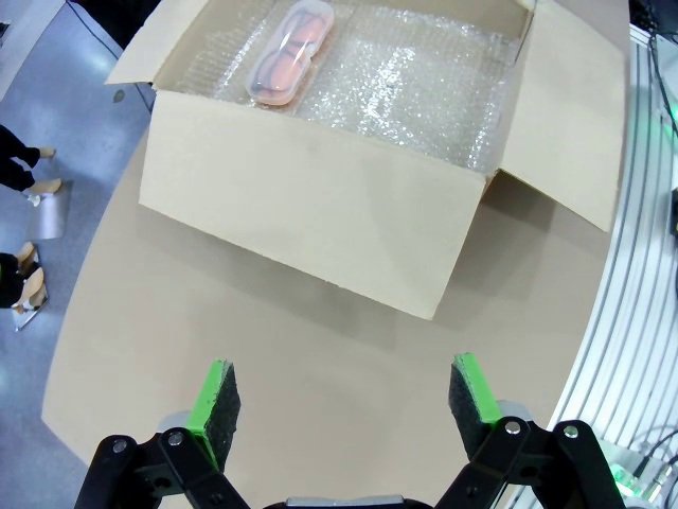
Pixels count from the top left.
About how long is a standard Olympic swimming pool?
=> An Olympic swimming pool is about 50 metres long.
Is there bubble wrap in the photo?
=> Yes, there is bubble wrap in the photo.
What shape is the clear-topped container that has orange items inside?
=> Long with rounded ends
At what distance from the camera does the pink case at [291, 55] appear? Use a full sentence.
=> The pink case at [291, 55] sits 42.0 centimetres from the camera.
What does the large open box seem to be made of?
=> Cardboard
